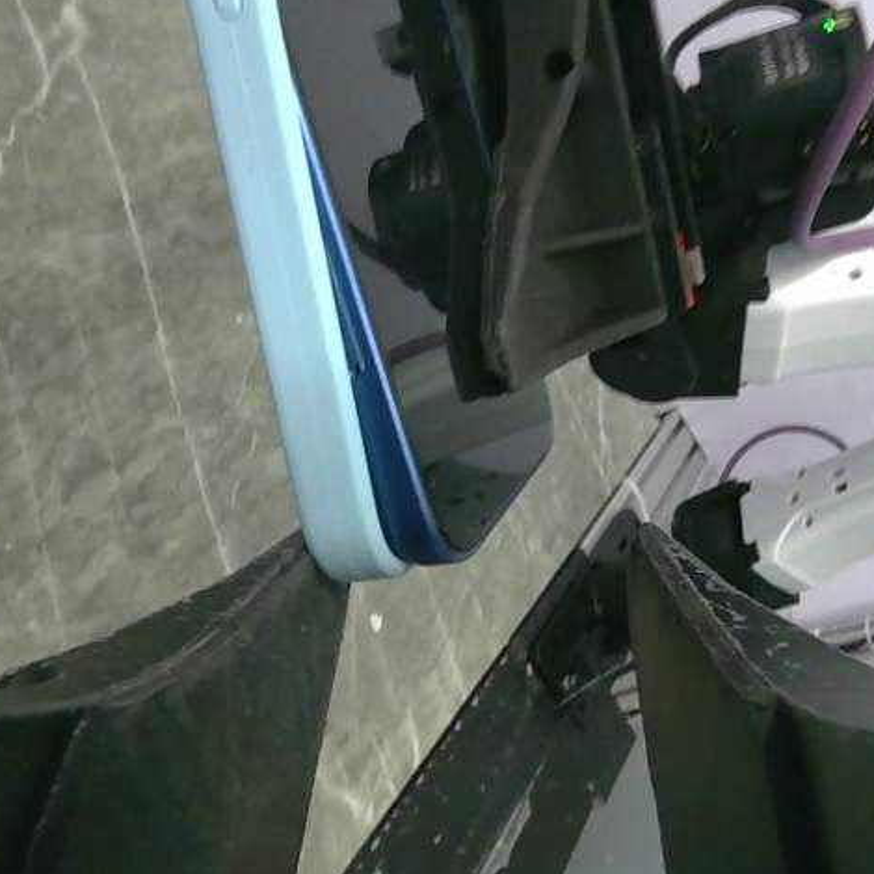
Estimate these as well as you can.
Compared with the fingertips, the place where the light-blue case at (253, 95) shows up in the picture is higher.
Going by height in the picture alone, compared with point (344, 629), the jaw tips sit higher.
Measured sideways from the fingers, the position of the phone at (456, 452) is 5 mm to the left.
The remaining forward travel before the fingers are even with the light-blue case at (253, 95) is 23 mm.
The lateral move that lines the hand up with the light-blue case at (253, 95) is 30 mm to the left.
